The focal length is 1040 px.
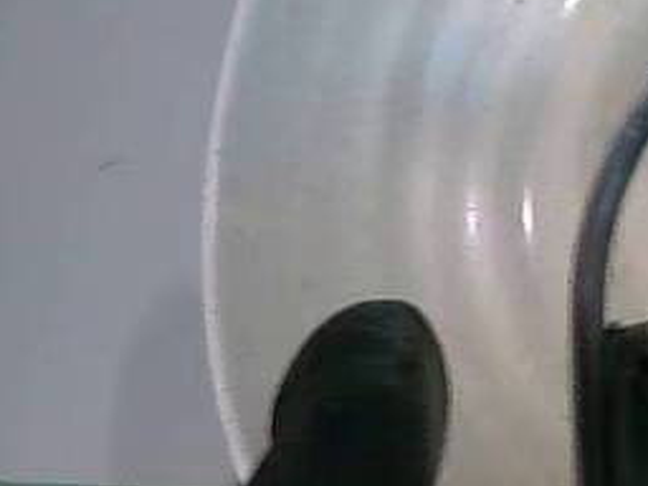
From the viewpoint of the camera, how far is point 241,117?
0.18 m

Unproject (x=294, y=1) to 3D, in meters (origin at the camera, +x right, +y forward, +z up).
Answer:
(-0.005, 0.183, 0.042)

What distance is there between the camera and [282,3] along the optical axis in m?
0.18

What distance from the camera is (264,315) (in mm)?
181

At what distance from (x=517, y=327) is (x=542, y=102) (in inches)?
1.62

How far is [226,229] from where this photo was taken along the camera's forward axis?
18.1 centimetres

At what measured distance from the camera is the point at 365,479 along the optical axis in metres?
0.07

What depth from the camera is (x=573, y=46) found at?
0.18m

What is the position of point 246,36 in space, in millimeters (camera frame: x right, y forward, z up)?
(-13, 182, 35)

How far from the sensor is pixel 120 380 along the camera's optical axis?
0.38 meters

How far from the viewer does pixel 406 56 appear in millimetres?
190

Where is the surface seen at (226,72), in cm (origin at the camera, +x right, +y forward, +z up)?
(-1.7, 18.2, 2.9)

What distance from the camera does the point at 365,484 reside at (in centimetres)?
7.1
